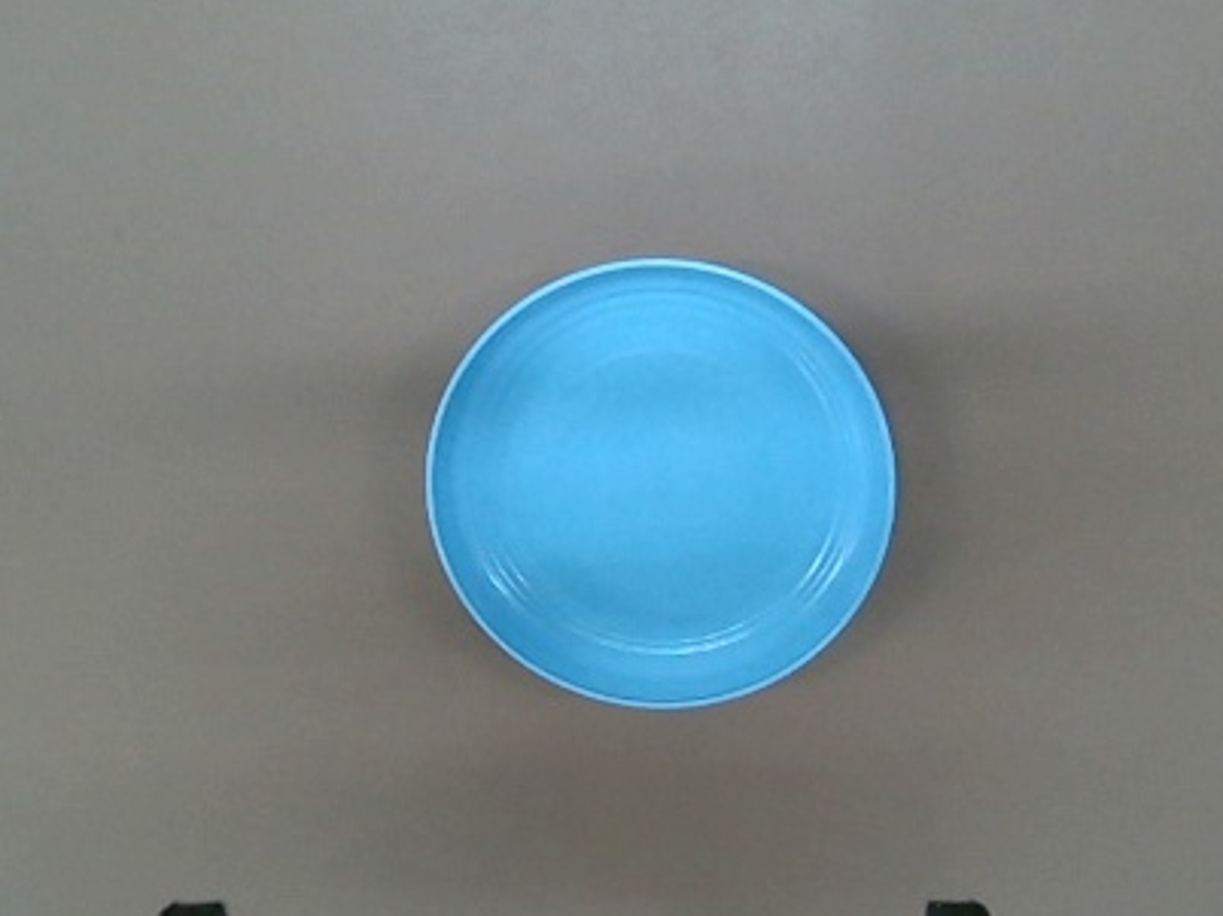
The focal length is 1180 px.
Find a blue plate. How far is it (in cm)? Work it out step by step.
Location: (661, 454)
Edge pixels: (499, 321), (822, 644)
Size in the image = sqrt((822 - 499)^2 + (644 - 321)^2) = 457 px
Real size: about 19.6 cm
Distance from the camera = focal length * real size / size in the image = 1180 * 19.6 / 457 = 50.6 cm
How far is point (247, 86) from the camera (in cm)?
47.9
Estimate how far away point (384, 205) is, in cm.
49.1
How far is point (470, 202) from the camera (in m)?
0.490
